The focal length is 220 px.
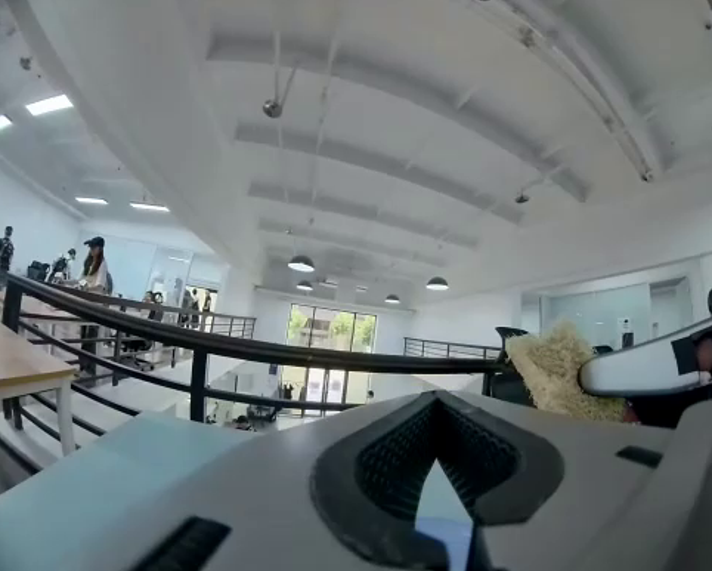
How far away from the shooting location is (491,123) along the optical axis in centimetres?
216.8

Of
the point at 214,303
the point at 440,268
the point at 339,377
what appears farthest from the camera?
the point at 339,377

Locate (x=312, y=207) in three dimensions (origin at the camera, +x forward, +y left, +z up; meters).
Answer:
(4.927, 1.028, 1.784)

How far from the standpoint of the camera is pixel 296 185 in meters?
4.544

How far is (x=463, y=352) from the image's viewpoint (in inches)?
217.61

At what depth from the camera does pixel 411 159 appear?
3340 millimetres

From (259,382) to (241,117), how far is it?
26.763 ft

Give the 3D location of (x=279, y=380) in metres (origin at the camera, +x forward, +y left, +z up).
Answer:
(8.156, 3.013, -3.707)

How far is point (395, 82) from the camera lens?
194.5 cm

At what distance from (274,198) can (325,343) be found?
191.47 inches

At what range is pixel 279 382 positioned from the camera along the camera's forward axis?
814.0 centimetres

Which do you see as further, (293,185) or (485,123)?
(293,185)

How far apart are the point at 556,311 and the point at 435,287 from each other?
341.2cm

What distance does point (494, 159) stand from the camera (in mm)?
2818

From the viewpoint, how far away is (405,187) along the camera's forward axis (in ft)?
13.346

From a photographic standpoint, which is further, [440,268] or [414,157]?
[440,268]

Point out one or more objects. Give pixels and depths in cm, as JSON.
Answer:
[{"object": "sponge", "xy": [562, 370], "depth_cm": 11.0}]

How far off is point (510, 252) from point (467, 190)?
2138 millimetres
